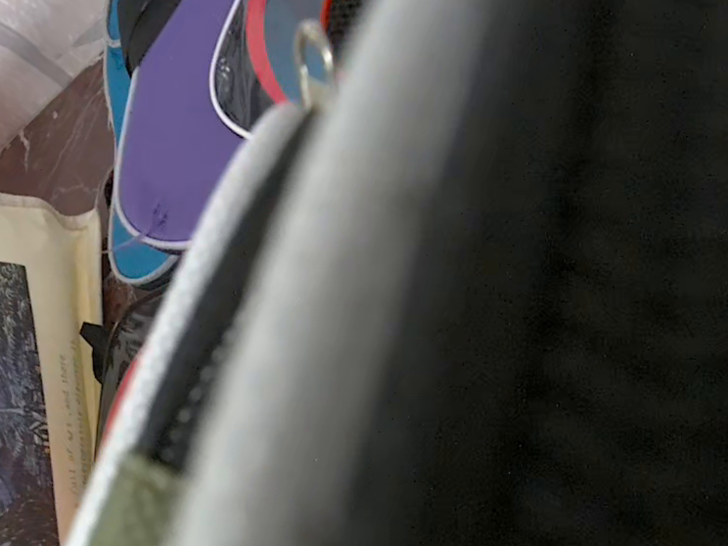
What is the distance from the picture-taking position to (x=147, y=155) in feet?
1.168

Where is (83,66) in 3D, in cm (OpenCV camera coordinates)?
(-27.0, -19.2, 62.2)

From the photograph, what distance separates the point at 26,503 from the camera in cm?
30.1

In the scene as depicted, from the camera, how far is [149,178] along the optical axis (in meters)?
0.351

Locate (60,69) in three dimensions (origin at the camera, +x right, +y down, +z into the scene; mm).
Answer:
(-297, -192, 624)

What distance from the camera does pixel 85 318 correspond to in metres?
0.425

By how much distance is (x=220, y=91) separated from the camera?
0.329 m

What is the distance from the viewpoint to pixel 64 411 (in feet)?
1.200

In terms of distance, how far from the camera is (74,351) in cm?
40.1

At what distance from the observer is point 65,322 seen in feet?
1.339

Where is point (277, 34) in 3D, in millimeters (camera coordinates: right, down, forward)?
(-43, -101, 320)

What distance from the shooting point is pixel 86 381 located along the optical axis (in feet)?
1.313
